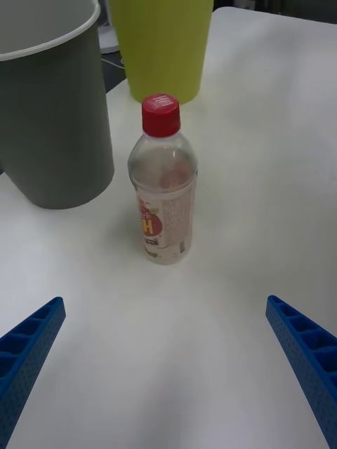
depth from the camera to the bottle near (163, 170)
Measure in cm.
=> It's 24.2 centimetres away.
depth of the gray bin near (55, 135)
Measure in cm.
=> It's 31.9 centimetres away.
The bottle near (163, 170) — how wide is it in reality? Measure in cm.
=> I'd put it at 6.2 centimetres.
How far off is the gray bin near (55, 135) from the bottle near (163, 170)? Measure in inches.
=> About 6.2 inches apart.
